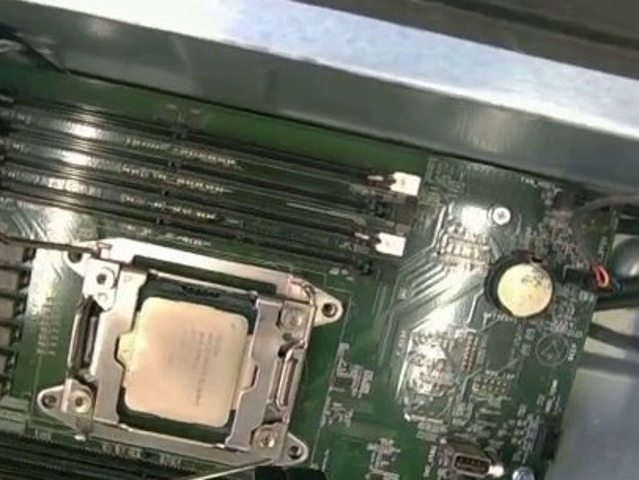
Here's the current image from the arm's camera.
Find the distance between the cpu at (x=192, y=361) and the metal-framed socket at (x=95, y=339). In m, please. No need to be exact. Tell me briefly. It comes to 0.04 metres.
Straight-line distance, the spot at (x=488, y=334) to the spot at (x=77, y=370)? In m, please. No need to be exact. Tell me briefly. It comes to 0.15 metres.
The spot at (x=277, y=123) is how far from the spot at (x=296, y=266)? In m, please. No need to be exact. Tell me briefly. Looks like 0.05 metres.
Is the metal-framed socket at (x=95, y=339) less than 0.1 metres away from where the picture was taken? Nope.
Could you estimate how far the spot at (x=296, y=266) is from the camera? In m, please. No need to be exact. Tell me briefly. Estimated at 0.23 metres.
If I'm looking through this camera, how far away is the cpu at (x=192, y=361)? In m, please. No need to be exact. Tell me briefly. Around 0.22 metres.
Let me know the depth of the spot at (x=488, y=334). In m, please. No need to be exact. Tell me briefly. The camera is 0.24 metres from the spot at (x=488, y=334).
